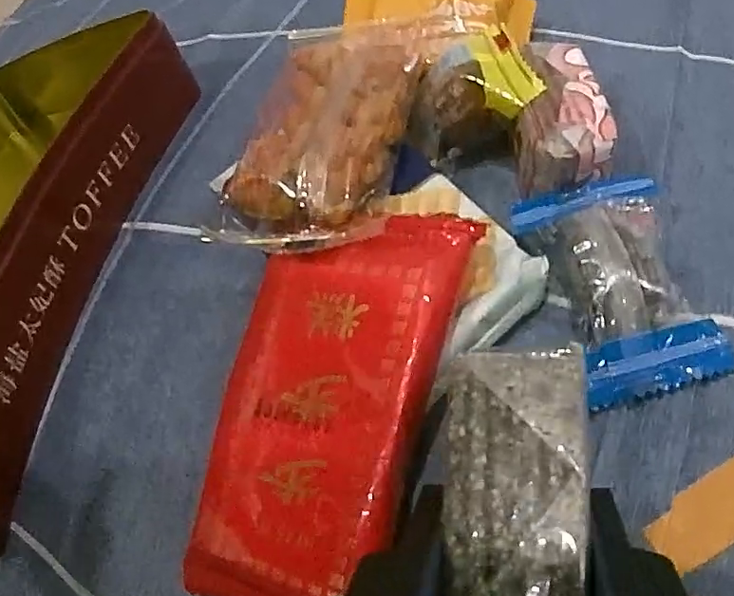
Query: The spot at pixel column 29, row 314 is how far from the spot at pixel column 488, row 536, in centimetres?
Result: 17.8 cm.
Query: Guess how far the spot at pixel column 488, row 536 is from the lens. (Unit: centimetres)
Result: 9.2 cm.
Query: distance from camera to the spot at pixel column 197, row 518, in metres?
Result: 0.140 m.
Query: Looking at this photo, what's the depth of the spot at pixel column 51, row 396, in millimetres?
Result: 197 mm.
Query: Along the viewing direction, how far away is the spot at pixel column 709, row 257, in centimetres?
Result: 14.4 cm.
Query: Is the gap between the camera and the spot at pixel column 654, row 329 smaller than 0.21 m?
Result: Yes.
